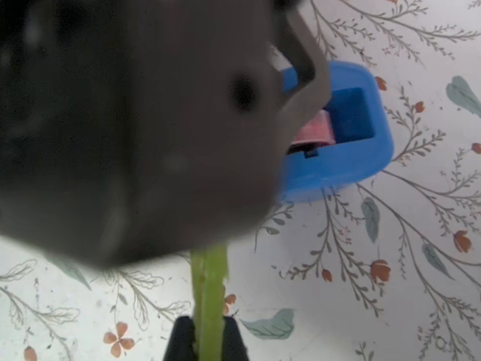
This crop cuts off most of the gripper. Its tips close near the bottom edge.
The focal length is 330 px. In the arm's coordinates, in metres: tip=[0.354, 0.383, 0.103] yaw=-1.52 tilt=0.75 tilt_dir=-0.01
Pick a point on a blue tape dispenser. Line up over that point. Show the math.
Blue tape dispenser: pixel (345, 136)
Spot straight below the gripper: (198, 301)
Error right in the picture ≈ 0.066 m
Error up in the picture ≈ 0.071 m
Picture right, in the arm's axes = (cos(yaw), sin(yaw)) = (cos(-1.52), sin(-1.52)) = (0.051, -0.999)
Picture up, in the arm's axes = (-sin(yaw), cos(yaw)) = (0.999, 0.051)
Move = error right · picture right + error up · picture up = 0.066 · (0.051, -0.999) + 0.071 · (0.999, 0.051) = (0.074, -0.062) m
New position = tip + move = (0.354, 0.383) + (0.074, -0.062) = (0.428, 0.321) m
Length of the move = √(0.074² + (-0.062)²) = 0.097 m
Lined up before the move (within 0.02 m)? 0.097 ≥ 0.02, so no
